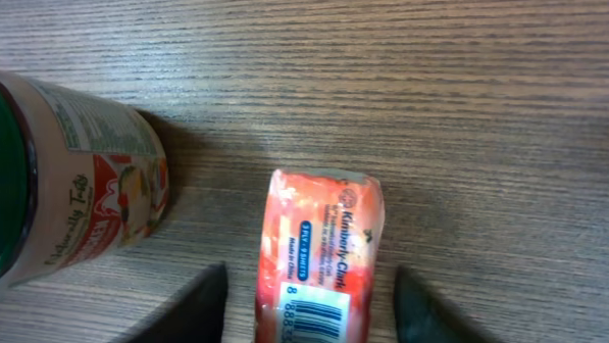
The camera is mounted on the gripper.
Input: Estimate the distance between the camera and the jar. No need to be exact.
Output: 10cm
Input: Is the target, the jar, left or right of where the fingers are?
Output: left
Input: Robot, how far are your fingertips from the green lid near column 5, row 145? No need to be exact.
Output: 8cm
